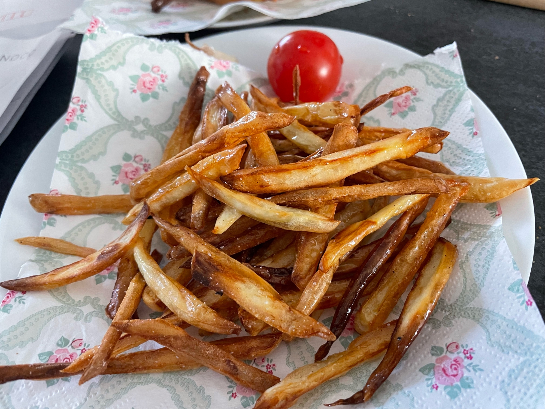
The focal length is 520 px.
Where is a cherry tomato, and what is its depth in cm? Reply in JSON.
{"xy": [309, 64], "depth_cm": 22.5}
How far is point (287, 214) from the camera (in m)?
0.159
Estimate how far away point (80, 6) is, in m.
0.279
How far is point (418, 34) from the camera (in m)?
0.288
